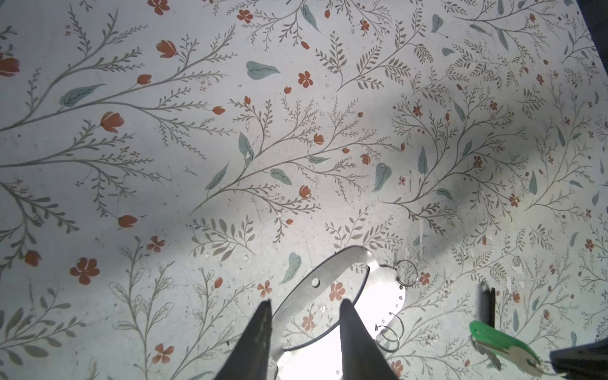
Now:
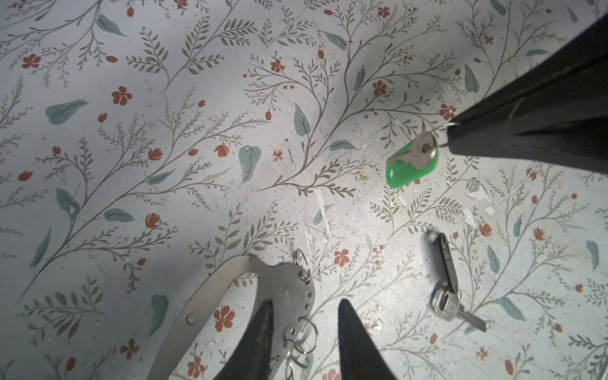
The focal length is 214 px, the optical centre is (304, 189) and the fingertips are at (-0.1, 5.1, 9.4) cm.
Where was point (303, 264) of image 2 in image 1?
[400, 272]
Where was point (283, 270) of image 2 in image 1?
[387, 271]
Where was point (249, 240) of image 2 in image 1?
[368, 238]
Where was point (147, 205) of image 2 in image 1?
[303, 178]
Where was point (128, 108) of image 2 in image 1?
[308, 91]
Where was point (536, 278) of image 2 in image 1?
[537, 345]
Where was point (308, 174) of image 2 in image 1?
[418, 204]
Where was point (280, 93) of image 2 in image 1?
[414, 133]
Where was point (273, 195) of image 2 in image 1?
[391, 210]
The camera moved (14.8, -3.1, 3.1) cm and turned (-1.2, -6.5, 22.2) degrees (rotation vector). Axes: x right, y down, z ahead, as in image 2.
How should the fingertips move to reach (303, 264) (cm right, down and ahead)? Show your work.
In image 1: (400, 272)
Lens distortion: small
Without the rotation = (400, 272) rotated by (1.2, 6.5, -22.2) degrees = (455, 223)
Parallax in x = 455 - 303 = 152 px
Pixels from centre = 455 - 304 = 151 px
Depth = (focal length * move right - pixels from centre * move ahead) / parallax = (214 * 14.8 - 151 * 3.1) / 152 = (3167.2 - 468.1) / 152 = 2699.1 / 152 = 17.8 cm
Right of the camera ≈ -0.1 cm
Down from the camera ≈ 5.8 cm
Offset = (right, down, depth) - fingertips = (-0.1, 5.8, 17.8) - (-0.1, 5.1, 9.4) = (0.0, 0.7, 8.4) cm
Between the fingers? no
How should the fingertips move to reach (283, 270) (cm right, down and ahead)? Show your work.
In image 1: (387, 271)
Lens distortion: small
Without the rotation = (387, 271) rotated by (1.2, 6.5, -22.2) degrees = (441, 227)
Parallax in x = 441 - 283 = 158 px
Pixels from centre = 441 - 304 = 137 px
Depth = (focal length * move right - pixels from centre * move ahead) / parallax = (214 * 14.8 - 137 * 3.1) / 158 = (3167.2 - 424.7) / 158 = 2742.5 / 158 = 17.4 cm
Right of the camera ≈ -1.7 cm
Down from the camera ≈ 6.1 cm
Offset = (right, down, depth) - fingertips = (-1.7, 6.1, 17.4) - (-0.1, 5.1, 9.4) = (-1.6, 1.0, 8.0) cm
Between the fingers? no
